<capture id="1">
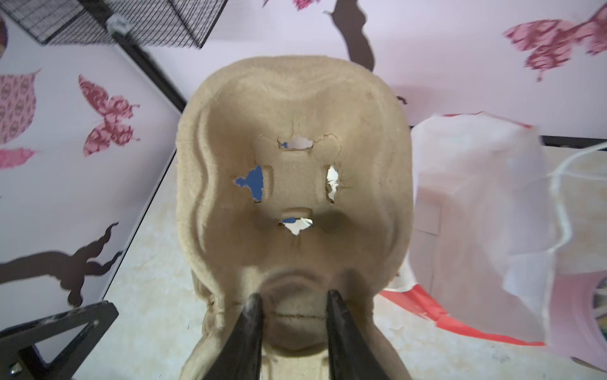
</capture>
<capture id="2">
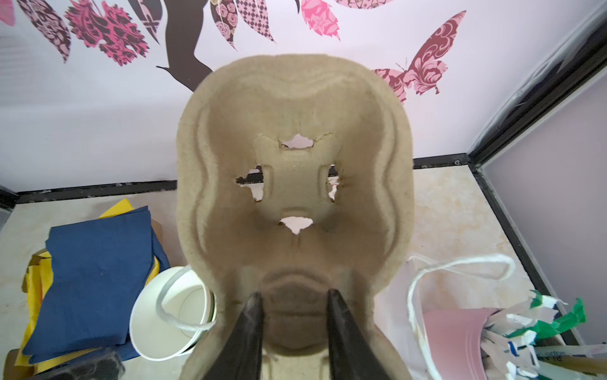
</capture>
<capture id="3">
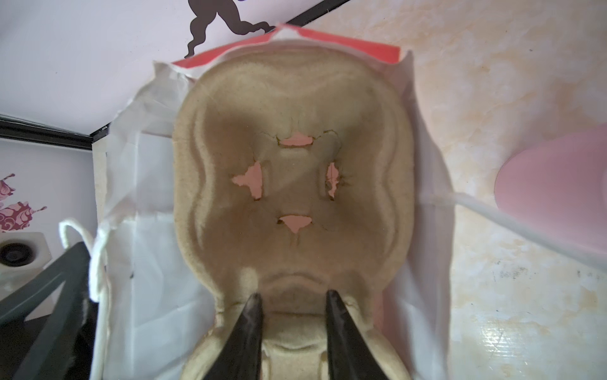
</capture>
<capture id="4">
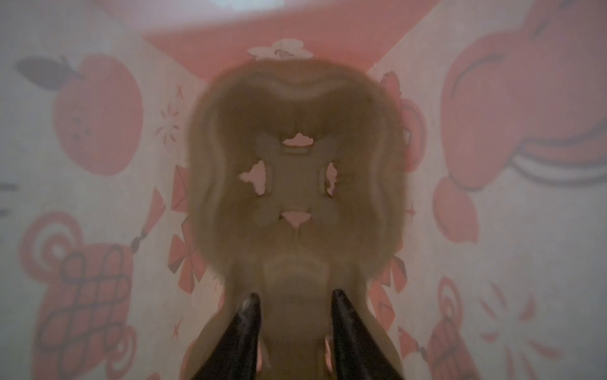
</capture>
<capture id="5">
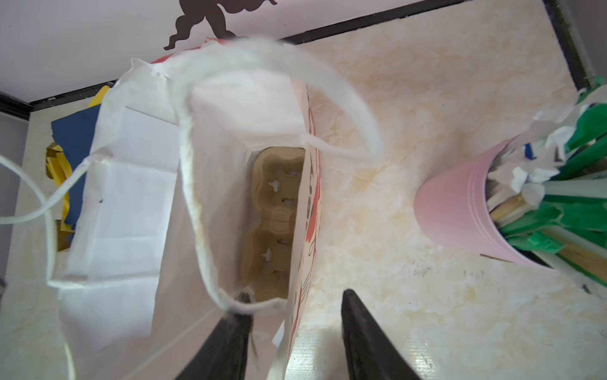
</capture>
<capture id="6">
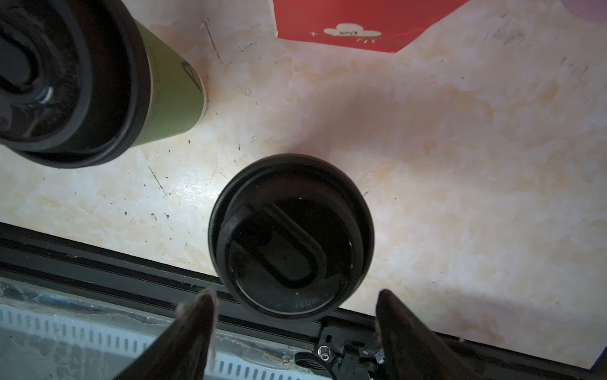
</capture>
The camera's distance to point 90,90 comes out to 8.8 cm.
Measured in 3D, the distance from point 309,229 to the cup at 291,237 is 0.9 cm.
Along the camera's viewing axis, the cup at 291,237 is 9.5 cm out.
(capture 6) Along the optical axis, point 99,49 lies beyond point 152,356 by 2.6 cm.
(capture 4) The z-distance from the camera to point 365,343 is 6.5 cm.
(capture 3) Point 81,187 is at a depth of 61.7 cm.
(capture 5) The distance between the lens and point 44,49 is 43.1 cm.
